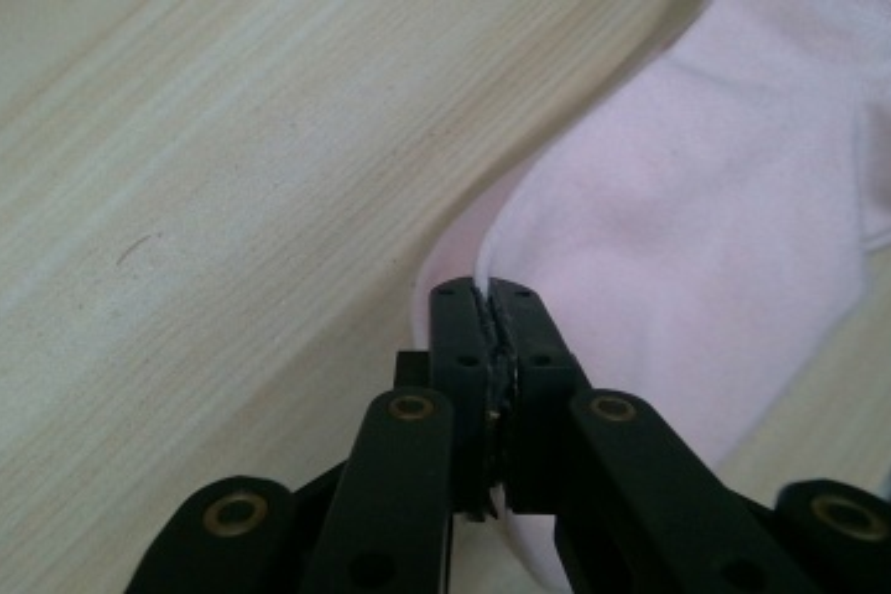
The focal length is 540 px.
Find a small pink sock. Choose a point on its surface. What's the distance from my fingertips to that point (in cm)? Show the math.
Where the fingertips would meet: pixel (479, 333), depth ≈ 11.4 cm
Small pink sock: pixel (686, 226), depth ≈ 13.1 cm
Forward = object depth - fingertip depth = 13.1 - 11.4 = 1.7 cm
Right of the fingertips ≈ 5.3 cm
Down from the fingertips ≈ -2.5 cm
Straight-line distance = √(forward² + right² + down²) = √(1.7² + 5.3² + (-2.5)²) = 6.1 cm
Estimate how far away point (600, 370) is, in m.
0.117
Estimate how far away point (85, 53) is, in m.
0.134
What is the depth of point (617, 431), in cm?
6.8
